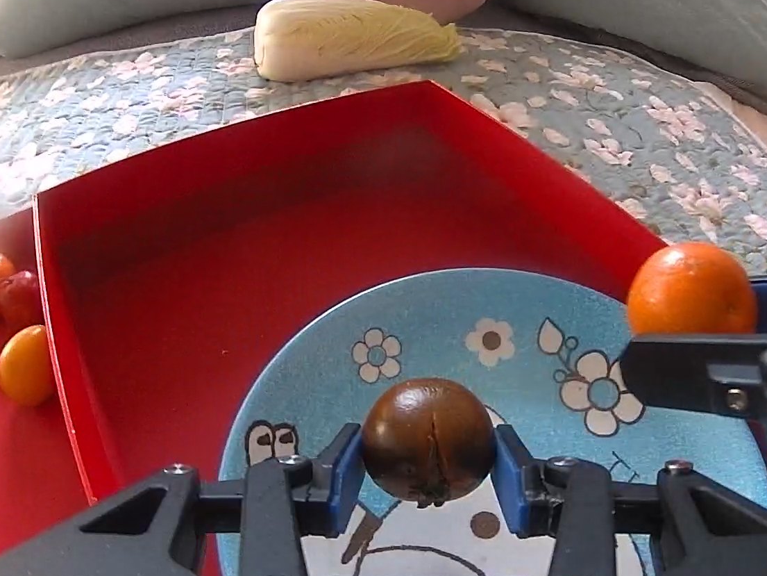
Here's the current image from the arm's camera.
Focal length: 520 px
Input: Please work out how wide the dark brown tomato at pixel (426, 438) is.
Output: 3.6 centimetres.
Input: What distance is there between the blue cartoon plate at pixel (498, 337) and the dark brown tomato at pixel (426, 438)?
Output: 10.6 centimetres.
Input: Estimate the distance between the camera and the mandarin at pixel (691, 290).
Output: 12.1 centimetres.
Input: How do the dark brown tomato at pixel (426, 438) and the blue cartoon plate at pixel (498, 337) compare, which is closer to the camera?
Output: The dark brown tomato.
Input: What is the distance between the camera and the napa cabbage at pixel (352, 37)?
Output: 41.9 centimetres.
